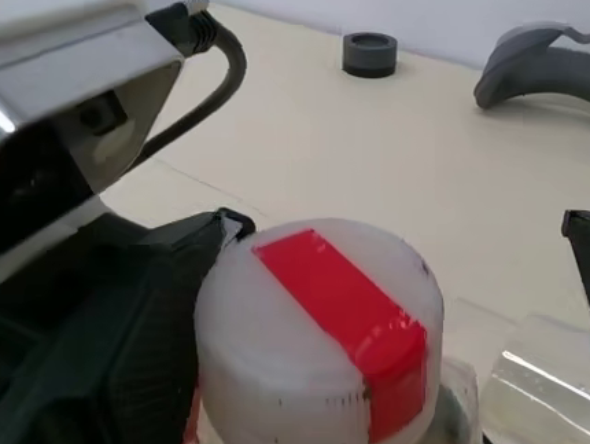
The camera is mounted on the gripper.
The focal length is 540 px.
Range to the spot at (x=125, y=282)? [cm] 7.4 cm
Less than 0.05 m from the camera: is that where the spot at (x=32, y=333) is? Nope
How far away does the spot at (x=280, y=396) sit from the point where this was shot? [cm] 7.8 cm
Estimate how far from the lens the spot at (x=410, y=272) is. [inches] 3.6 in
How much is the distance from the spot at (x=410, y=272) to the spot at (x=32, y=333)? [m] 0.076 m
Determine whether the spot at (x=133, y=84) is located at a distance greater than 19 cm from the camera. Nope
